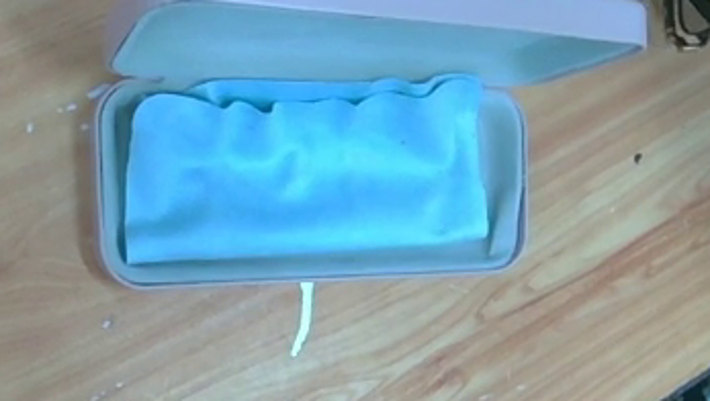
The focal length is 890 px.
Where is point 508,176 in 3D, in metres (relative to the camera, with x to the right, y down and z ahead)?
(0.056, -0.008, 0.352)

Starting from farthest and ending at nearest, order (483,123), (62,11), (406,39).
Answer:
(483,123) > (62,11) > (406,39)

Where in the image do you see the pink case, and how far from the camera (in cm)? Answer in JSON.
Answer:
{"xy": [318, 166], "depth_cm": 31.9}

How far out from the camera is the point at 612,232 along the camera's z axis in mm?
388

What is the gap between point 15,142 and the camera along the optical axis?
0.281 meters

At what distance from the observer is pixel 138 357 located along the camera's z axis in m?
0.295

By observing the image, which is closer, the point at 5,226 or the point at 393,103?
the point at 5,226

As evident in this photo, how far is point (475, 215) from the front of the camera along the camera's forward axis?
0.347 meters

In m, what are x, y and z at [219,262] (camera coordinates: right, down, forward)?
(-0.048, 0.022, 0.305)

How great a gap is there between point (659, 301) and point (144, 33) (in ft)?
0.847

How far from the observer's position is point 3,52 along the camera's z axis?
28.1cm

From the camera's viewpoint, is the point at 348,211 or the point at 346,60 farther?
the point at 348,211

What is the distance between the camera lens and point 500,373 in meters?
0.361

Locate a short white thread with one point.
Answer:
(307, 301)

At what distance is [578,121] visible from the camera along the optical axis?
1.254 ft

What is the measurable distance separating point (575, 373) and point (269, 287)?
0.141 m

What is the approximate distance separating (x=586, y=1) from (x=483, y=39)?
0.101 ft

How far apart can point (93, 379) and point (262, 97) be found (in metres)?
0.112

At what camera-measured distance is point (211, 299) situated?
1.012 ft
